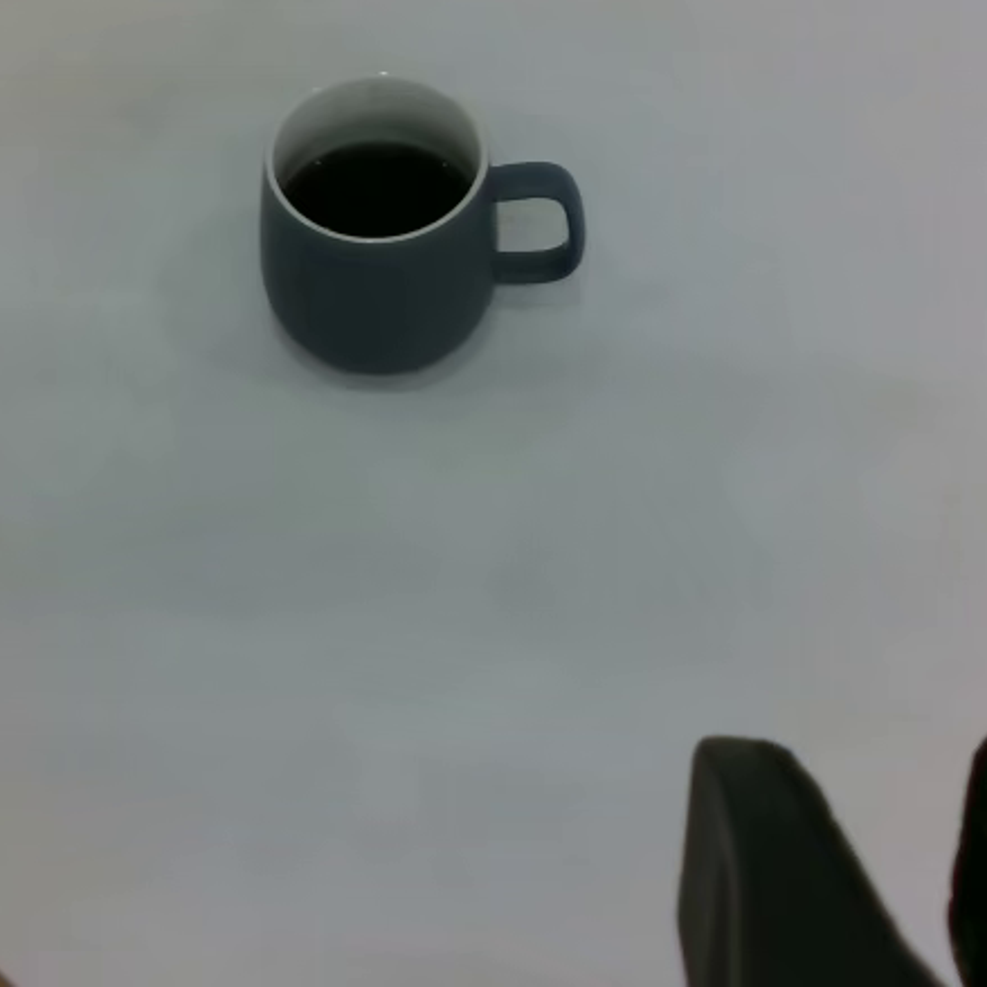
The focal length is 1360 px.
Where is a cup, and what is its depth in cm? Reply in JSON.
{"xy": [374, 154], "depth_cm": 54.8}
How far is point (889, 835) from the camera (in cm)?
47.6
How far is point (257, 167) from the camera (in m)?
0.623
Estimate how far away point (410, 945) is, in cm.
45.9
